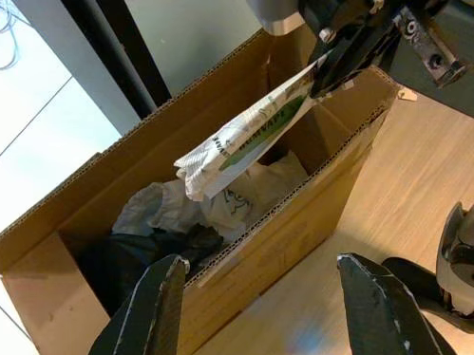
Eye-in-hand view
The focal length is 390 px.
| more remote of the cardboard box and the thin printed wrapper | the cardboard box |
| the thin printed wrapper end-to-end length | 10 cm |
